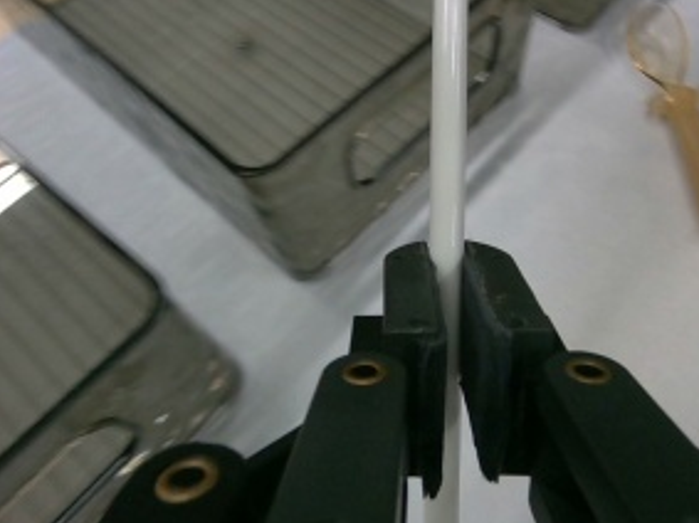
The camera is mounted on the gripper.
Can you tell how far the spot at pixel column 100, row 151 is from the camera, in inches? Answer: 10.7
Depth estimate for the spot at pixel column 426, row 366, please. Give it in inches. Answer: 3.0
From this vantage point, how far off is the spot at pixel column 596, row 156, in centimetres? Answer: 23.3
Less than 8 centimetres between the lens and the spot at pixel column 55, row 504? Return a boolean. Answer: false
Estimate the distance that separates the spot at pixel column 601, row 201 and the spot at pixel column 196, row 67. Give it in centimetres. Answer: 21.4
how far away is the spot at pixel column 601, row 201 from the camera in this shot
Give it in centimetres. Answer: 22.2
